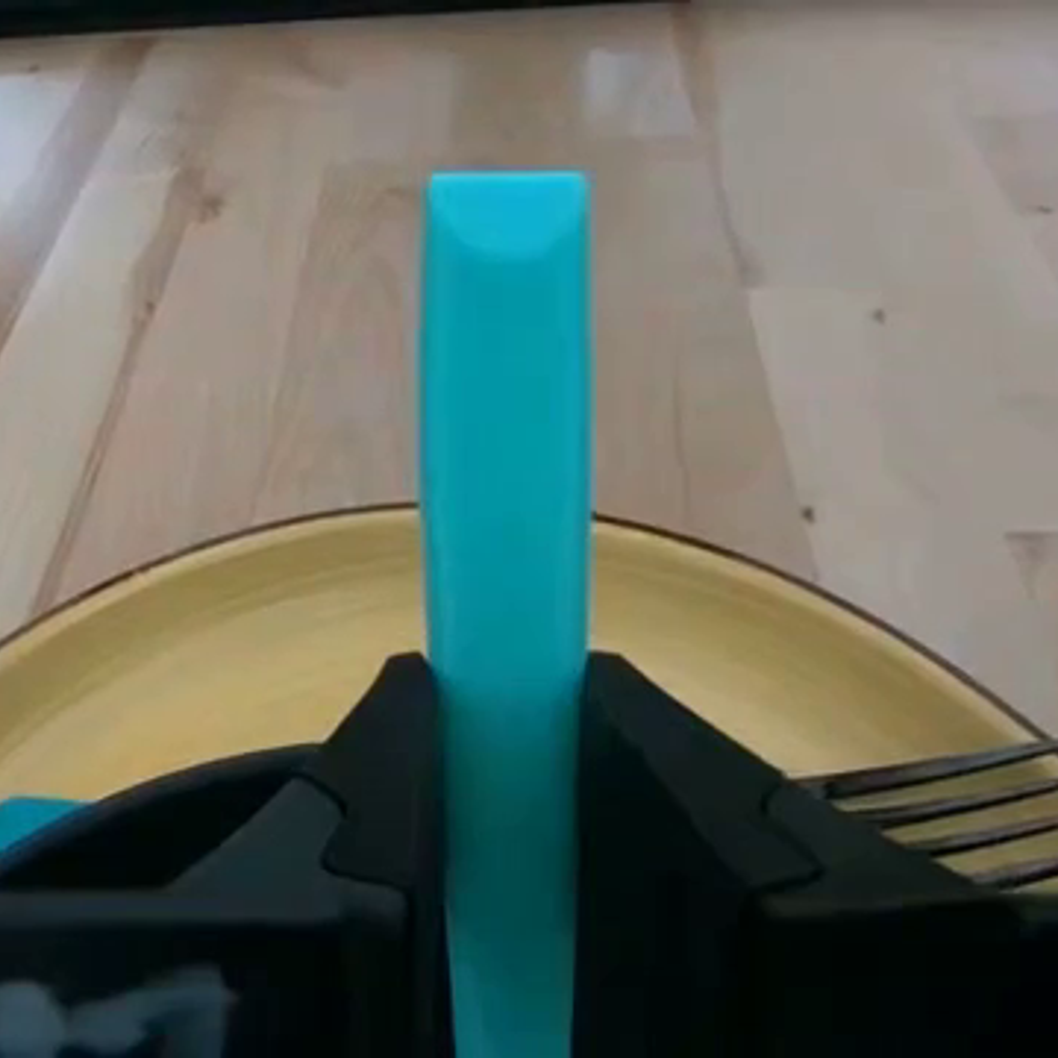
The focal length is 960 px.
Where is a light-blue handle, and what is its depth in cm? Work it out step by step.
Location: (504, 265)
Edge pixels: (427, 615), (586, 615)
Size in the image = 586 - 427 = 159 px
Physical size: about 1.7 cm
Distance = focal length * physical size / size in the image = 960 * 1.7 / 159 = 10.3 cm
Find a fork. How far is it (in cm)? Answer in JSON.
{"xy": [1000, 759], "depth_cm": 16.5}
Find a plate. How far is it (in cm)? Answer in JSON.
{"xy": [210, 659], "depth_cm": 21.1}
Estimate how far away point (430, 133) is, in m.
0.36
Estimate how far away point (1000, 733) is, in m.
0.17
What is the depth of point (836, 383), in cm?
26.1
